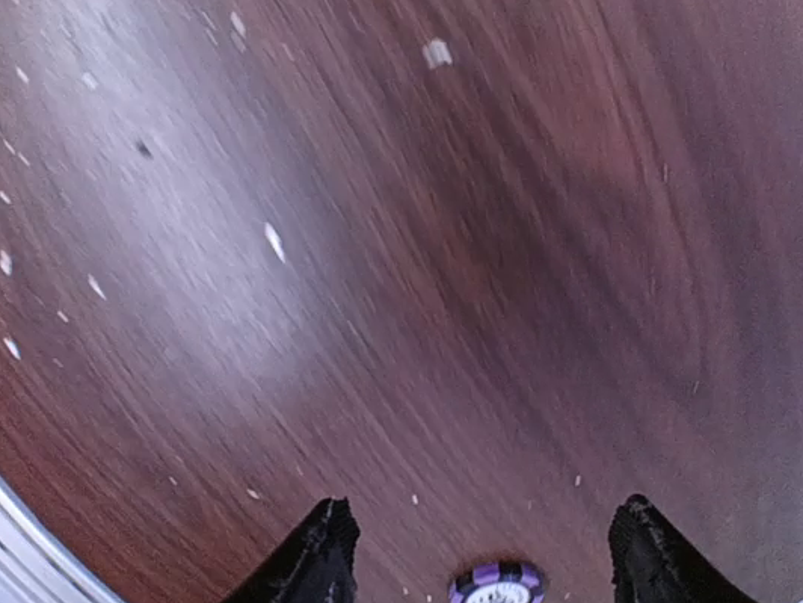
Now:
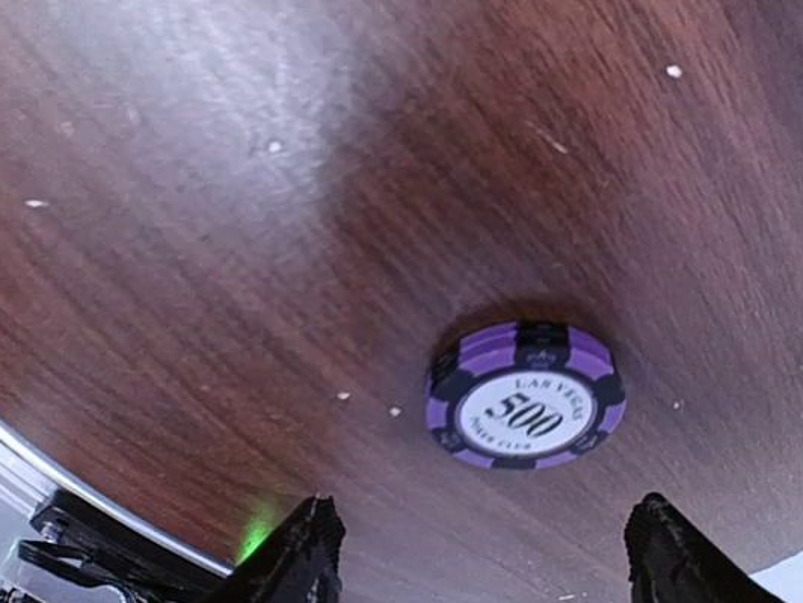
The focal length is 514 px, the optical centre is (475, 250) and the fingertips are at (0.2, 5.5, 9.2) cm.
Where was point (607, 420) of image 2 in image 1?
out of view
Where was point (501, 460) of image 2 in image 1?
out of view
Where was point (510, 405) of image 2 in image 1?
[491, 597]
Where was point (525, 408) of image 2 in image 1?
[497, 598]
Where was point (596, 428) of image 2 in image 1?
out of view
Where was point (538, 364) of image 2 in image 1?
[507, 579]
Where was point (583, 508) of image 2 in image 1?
out of view
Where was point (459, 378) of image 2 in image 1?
[471, 586]
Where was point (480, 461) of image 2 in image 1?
out of view
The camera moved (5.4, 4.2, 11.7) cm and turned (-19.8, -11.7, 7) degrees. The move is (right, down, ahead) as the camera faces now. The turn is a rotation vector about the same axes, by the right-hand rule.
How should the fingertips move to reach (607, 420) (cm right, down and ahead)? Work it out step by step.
In image 1: out of view, so can't triangulate
Depth by eye ≈ 9.9 cm
Right of the camera ≈ 2.7 cm
Down from the camera ≈ 3.5 cm
Offset = (right, down, depth) − fingertips = (2.7, 3.5, 9.9) − (0.2, 5.5, 9.2) = (2.5, -2.0, 0.7) cm
Between the fingers? maybe
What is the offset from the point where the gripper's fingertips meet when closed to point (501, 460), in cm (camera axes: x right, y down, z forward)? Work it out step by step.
In image 1: out of view, so can't triangulate
Depth by eye ≈ 10.6 cm
Right of the camera ≈ 0.6 cm
Down from the camera ≈ 4.6 cm
Offset = (right, down, depth) − fingertips = (0.6, 4.6, 10.6) − (0.2, 5.5, 9.2) = (0.4, -0.9, 1.4) cm
Between the fingers? no
